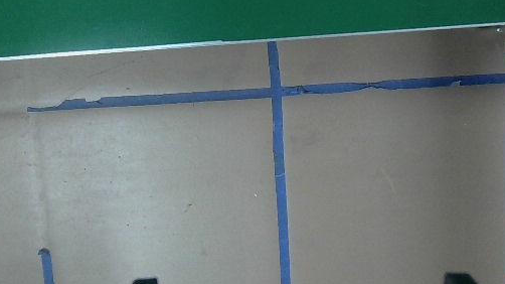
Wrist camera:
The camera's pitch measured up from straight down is 10°.
